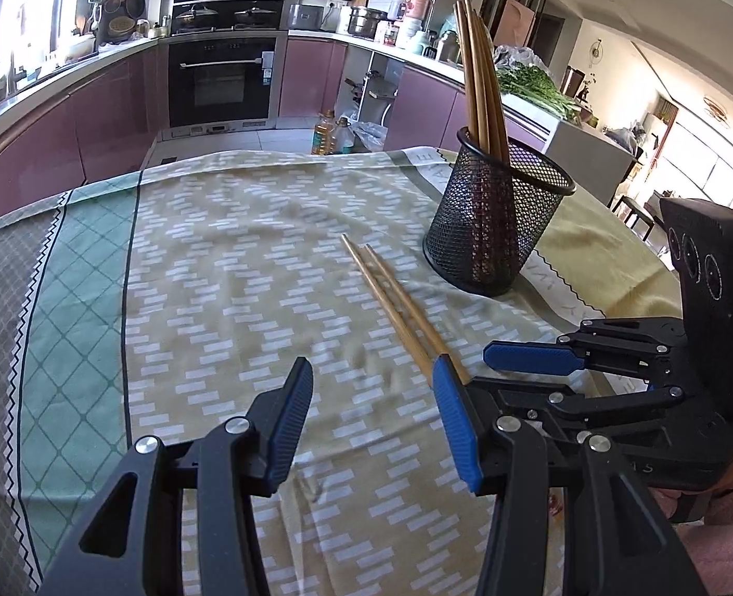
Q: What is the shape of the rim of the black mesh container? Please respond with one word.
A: Round.
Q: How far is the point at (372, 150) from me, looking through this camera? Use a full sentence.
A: The camera sees the point at (372, 150) at a depth of 152.8 centimetres.
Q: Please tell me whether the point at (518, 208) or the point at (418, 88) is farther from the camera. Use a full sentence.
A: Between the point at (518, 208) and the point at (418, 88), the more distant from the lens is the point at (418, 88).
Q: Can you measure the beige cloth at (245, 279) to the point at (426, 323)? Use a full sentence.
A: The segment joining the beige cloth at (245, 279) and the point at (426, 323) has a length of 11.2 centimetres.
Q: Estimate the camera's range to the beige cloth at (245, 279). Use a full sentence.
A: The camera sees the beige cloth at (245, 279) at a depth of 18.4 centimetres.
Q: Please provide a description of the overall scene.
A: The photograph shows a table covered with a patterned cloth in a kitchen, with black gripper jaws in the foreground and a second gripper at the right. Slender wooden sticks resembling chopsticks lie on the table, and more stand in a black mesh holder. Purple cabinets, an oven and a cluttered countertop are visible in the background.
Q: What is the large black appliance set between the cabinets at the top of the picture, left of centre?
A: It is a built-in oven.
